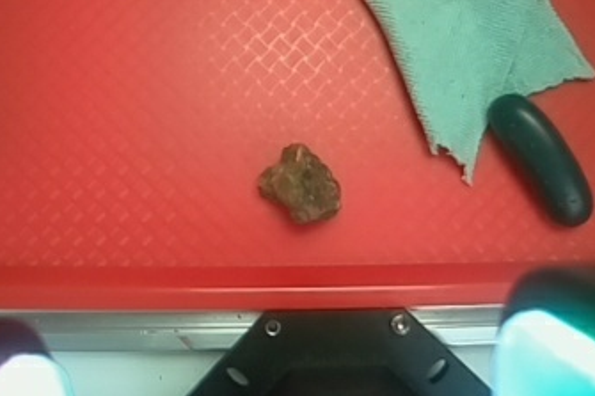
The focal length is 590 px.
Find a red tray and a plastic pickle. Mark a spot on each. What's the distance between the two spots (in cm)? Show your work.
Red tray: pixel (103, 274), depth ≈ 28.4 cm
Plastic pickle: pixel (544, 158), depth ≈ 27.5 cm
Difference in the image plane ≈ 21.9 cm
Depth difference = 28.4 - 27.5 = 0.9 cm
Total distance = √(difference in the image plane² + depth difference²) = √(21.9² + 0.9²) = 21.9 cm
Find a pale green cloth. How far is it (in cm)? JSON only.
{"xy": [471, 52], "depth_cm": 28.8}
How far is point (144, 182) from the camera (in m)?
0.291
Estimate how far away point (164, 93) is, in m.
0.294
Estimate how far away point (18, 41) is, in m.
0.295
